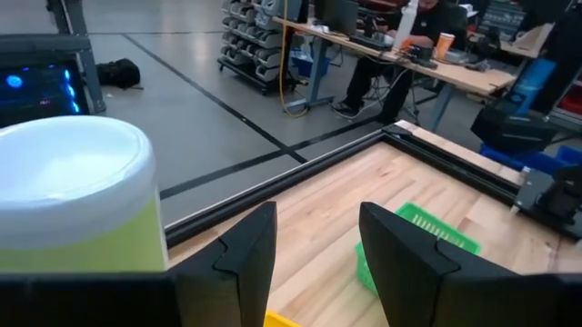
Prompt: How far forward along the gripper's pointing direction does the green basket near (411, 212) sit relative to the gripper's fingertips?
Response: About 305 mm along the axis.

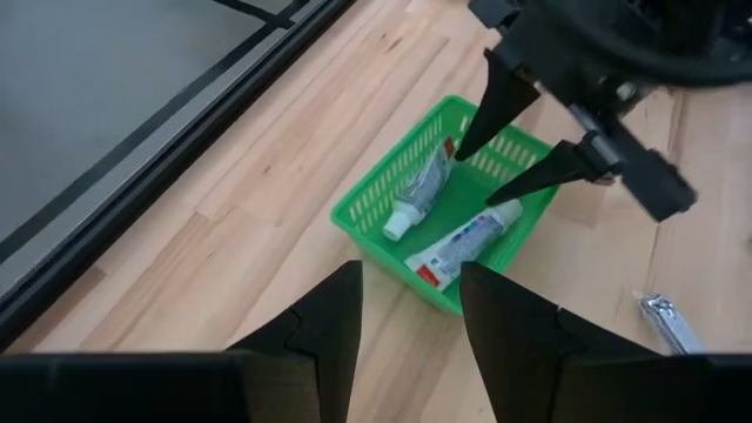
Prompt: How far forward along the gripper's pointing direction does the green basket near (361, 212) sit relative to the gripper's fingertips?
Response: About 169 mm along the axis.

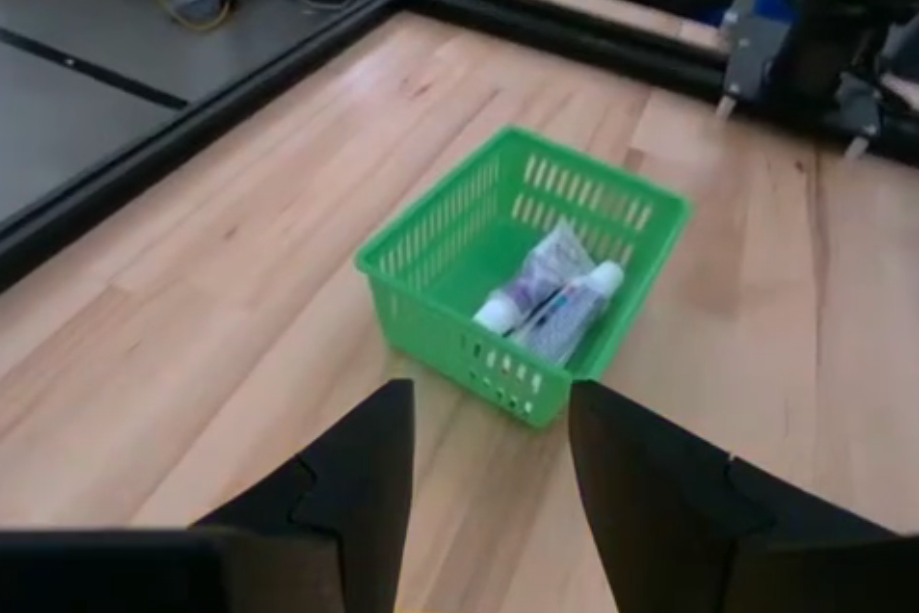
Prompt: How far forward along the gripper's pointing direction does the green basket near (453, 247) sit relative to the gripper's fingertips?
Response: About 231 mm along the axis.

